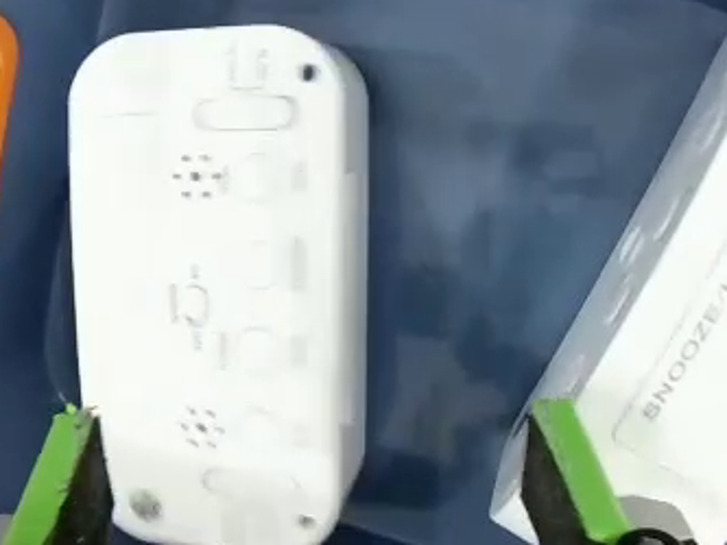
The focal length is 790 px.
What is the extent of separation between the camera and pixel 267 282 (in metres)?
0.185

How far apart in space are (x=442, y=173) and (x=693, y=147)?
0.253 feet

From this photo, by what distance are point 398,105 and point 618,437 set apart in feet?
0.383

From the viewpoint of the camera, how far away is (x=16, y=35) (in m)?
0.199

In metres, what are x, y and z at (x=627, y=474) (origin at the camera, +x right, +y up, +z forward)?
(0.054, -0.041, 0.152)

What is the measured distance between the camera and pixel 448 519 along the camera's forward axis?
24.1 cm

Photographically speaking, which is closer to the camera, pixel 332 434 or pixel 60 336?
pixel 332 434

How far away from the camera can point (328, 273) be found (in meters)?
0.183

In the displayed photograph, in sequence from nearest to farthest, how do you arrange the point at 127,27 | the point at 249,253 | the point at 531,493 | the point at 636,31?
the point at 531,493
the point at 249,253
the point at 636,31
the point at 127,27

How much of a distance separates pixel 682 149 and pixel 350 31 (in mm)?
100

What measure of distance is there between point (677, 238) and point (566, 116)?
0.272ft

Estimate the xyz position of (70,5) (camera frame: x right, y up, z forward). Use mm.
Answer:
(-88, 80, 217)

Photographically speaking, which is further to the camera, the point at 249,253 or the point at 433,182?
the point at 433,182

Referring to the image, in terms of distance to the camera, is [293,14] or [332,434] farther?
[293,14]

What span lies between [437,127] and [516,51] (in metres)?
0.032

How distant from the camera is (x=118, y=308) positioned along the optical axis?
194 mm

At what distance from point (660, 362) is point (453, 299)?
91 millimetres

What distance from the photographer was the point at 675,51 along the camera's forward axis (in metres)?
0.207

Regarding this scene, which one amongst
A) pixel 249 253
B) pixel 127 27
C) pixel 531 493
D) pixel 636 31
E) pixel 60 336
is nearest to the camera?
pixel 531 493

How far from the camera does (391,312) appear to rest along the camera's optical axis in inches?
9.24

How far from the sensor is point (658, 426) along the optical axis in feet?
0.488

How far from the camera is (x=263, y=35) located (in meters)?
0.175

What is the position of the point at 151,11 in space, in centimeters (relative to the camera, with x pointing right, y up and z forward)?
(-6.6, 8.1, 23.2)
